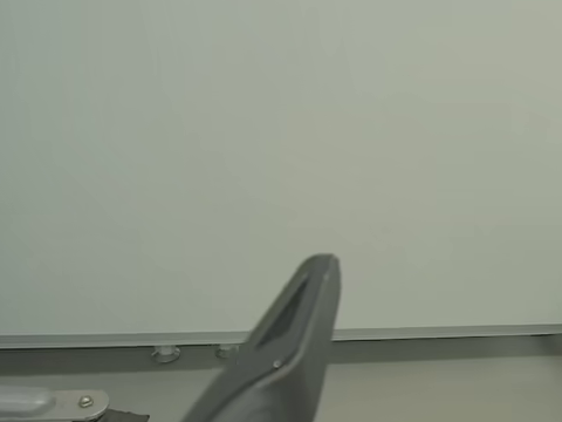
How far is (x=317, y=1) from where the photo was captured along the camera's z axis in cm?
65.7

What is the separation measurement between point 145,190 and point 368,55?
30.7 cm

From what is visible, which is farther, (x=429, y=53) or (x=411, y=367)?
(x=411, y=367)

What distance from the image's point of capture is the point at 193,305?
0.81 meters

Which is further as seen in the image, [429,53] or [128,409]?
[128,409]

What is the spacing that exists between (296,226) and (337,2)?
0.28m

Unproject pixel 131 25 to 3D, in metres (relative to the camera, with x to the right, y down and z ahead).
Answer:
(-0.150, -0.193, 0.669)

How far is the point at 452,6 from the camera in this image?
0.66 m

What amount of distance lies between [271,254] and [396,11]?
1.127 feet

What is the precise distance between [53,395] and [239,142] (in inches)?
14.10

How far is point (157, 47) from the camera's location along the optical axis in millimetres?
679

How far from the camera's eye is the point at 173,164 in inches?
28.83

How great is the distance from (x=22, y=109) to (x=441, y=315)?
1.912 feet

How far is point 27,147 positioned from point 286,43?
306 millimetres

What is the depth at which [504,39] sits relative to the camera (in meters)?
0.67

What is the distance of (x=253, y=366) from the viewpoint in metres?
0.08

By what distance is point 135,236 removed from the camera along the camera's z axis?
771 mm

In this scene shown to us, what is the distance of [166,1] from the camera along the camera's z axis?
0.66m

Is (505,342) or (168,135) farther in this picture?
(505,342)

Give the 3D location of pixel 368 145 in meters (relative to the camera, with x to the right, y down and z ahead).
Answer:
(0.108, -0.082, 0.724)

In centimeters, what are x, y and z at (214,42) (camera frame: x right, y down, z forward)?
(-6.7, -18.2, 67.6)
